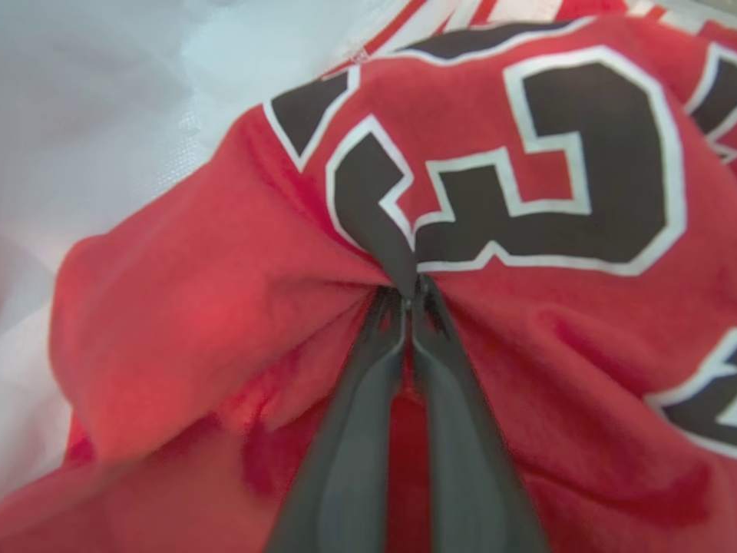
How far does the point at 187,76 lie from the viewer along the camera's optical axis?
0.137 m

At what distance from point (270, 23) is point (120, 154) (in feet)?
0.230

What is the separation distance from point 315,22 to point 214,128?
0.052 m

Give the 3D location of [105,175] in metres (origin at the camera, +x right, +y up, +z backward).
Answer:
(-0.092, 0.036, -0.136)

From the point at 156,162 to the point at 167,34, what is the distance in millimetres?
43

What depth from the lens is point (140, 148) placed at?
0.139m

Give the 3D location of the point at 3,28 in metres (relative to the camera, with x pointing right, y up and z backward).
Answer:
(-0.100, 0.068, -0.103)

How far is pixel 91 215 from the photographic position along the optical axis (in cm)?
13.7

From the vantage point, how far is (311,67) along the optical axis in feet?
0.442

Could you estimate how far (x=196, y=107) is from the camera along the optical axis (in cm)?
14.0

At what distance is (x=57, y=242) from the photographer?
13.3 centimetres

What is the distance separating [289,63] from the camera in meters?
0.135

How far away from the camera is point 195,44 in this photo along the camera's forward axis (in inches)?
5.29

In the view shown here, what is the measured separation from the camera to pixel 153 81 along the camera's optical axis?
13.5 cm

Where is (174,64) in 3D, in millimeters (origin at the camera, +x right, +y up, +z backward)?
(-68, 74, -136)

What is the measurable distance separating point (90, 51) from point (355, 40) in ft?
0.279
